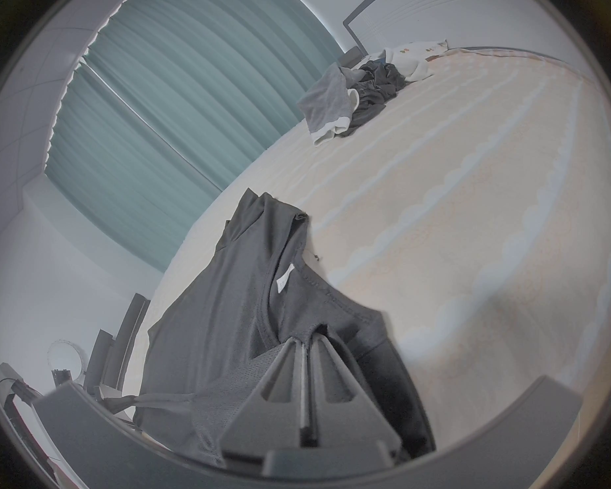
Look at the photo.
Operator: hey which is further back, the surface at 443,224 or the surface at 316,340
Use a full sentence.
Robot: Ranking the surface at 443,224 and the surface at 316,340 by depth, the farther comes out as the surface at 443,224.
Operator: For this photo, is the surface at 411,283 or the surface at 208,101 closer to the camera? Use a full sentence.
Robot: In the comparison between the surface at 411,283 and the surface at 208,101, the closer to the camera is the surface at 411,283.
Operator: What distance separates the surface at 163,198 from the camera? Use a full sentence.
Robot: Measured from the camera, the surface at 163,198 is 145.8 cm away.
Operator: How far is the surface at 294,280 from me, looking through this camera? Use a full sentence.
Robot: The camera's distance to the surface at 294,280 comes out to 14.5 cm.
